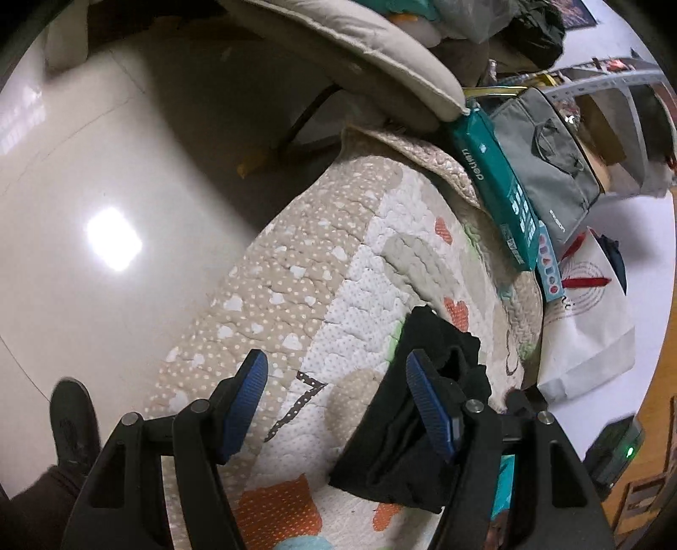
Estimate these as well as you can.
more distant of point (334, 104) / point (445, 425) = point (334, 104)
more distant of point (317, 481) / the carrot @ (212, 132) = no carrot visible
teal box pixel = (495, 186)
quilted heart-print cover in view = yep
